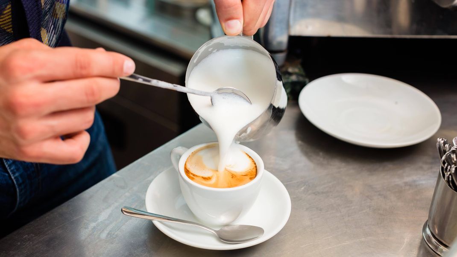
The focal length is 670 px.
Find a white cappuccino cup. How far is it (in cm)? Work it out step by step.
Pixel: (215, 197)
Opposite edges: (178, 176), (253, 203)
Span in pixels = sqrt((253 - 178)^2 + (203 - 176)^2) = 80 px
Actual span ≈ 8.0 cm
Distance from the camera = focal length * actual span / span in pixels = 670 * 8.0 / 80 = 67.0 cm
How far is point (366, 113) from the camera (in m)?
0.929
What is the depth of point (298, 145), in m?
0.860
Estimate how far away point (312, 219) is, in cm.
72.2
